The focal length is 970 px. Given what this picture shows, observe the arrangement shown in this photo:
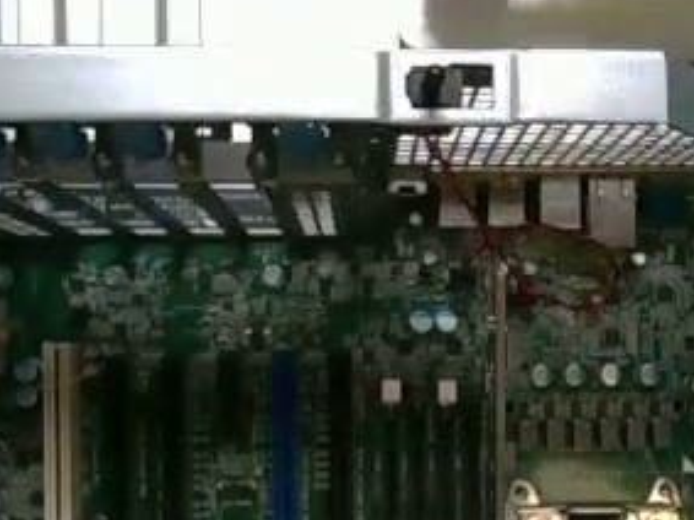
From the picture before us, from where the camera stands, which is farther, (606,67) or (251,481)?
(251,481)

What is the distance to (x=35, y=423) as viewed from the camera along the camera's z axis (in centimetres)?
36.3

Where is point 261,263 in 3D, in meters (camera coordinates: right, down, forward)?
(-0.032, 0.002, 0.372)

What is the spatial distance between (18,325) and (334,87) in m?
0.200

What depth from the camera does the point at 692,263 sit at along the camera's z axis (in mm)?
369

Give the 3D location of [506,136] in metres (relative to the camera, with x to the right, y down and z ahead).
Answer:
(0.049, -0.037, 0.300)

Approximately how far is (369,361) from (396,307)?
2.3 centimetres

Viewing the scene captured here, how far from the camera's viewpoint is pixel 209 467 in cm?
36.2

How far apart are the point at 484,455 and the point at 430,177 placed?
0.346 feet

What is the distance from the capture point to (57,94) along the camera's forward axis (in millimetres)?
222

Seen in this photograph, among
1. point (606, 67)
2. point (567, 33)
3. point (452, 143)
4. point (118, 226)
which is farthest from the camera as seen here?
point (567, 33)

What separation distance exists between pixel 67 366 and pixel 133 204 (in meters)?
0.080

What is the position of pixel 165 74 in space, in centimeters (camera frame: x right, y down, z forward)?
(-3.9, -4.0, 22.2)

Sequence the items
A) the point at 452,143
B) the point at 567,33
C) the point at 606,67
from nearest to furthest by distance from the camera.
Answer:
the point at 606,67 → the point at 452,143 → the point at 567,33

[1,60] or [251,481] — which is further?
[251,481]

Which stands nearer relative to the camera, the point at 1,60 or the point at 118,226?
the point at 1,60

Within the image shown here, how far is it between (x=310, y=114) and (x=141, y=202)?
97 millimetres

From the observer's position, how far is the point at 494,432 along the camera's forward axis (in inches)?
14.08

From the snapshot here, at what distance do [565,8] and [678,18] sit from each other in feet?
0.150

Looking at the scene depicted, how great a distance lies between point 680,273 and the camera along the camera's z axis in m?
0.369

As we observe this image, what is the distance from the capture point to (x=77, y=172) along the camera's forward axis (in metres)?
0.267

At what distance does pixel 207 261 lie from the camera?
14.65 inches

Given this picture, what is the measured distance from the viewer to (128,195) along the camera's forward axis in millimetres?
293
